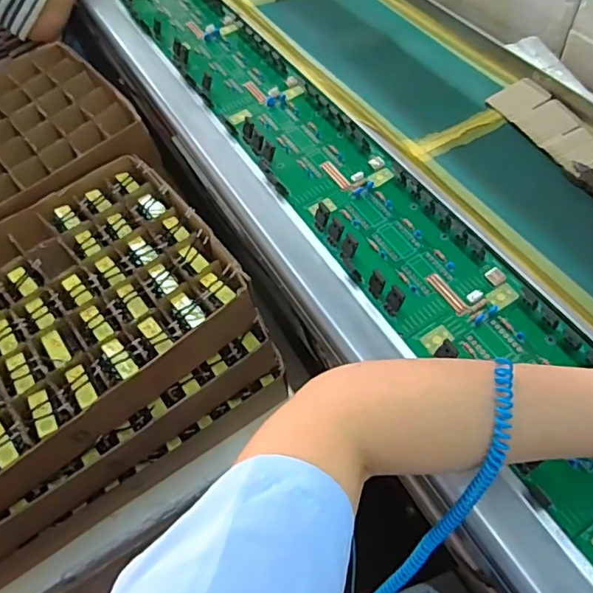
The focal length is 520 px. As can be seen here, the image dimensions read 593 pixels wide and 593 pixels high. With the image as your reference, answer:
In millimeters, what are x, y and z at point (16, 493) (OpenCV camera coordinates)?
(-249, 173, 500)

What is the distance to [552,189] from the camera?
19.69 inches

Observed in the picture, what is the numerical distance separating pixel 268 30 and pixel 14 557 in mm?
679

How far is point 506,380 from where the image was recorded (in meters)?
0.291

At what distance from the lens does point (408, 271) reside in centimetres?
47.8

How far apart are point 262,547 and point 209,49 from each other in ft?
2.154

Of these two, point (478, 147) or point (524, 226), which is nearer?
point (524, 226)

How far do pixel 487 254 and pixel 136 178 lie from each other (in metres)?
0.404

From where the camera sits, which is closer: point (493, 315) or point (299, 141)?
point (493, 315)

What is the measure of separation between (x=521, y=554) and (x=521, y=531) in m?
0.014

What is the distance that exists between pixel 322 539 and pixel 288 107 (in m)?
0.512

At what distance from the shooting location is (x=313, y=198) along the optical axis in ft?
1.762

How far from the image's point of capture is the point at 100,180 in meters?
0.615

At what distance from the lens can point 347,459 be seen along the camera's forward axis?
0.903 ft

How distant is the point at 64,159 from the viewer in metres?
0.625

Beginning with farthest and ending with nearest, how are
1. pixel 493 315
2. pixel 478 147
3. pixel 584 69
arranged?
pixel 584 69 > pixel 478 147 > pixel 493 315

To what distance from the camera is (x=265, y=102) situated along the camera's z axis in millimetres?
630

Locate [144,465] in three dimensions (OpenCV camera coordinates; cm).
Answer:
(-16.3, 17.9, 59.4)

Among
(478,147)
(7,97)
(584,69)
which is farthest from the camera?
(7,97)

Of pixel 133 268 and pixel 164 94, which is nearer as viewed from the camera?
pixel 133 268

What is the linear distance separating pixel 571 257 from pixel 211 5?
642 mm

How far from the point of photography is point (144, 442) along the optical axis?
1.927 feet

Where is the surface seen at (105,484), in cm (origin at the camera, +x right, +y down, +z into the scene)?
(-19.7, 19.3, 57.8)
